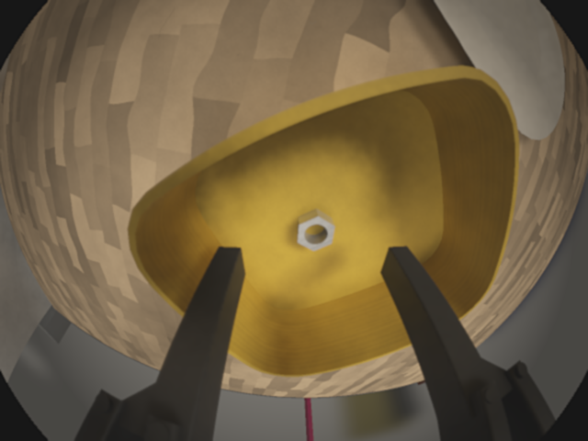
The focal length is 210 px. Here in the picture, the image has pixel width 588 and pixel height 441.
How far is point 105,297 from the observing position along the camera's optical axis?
0.140 metres

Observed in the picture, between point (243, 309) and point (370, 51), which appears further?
point (243, 309)

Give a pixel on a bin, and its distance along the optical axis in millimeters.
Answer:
(376, 199), 94 millimeters

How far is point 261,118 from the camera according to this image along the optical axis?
0.256 feet

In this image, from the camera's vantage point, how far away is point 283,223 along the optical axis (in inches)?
3.88

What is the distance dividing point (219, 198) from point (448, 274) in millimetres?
134

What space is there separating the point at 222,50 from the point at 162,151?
54mm

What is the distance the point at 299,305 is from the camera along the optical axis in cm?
12.9

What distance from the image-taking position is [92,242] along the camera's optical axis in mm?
106

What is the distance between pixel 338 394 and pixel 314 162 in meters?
0.406

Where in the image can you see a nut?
(315,238)

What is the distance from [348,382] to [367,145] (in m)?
0.326

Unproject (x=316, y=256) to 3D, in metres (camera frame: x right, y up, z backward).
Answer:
(0.012, -0.020, -0.109)

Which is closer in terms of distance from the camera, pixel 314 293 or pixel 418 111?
pixel 418 111

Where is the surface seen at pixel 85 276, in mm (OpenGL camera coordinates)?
(-213, -57, -126)

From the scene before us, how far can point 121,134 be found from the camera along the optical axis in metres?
0.074

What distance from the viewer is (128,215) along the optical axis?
97 millimetres

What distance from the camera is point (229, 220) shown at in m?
0.097
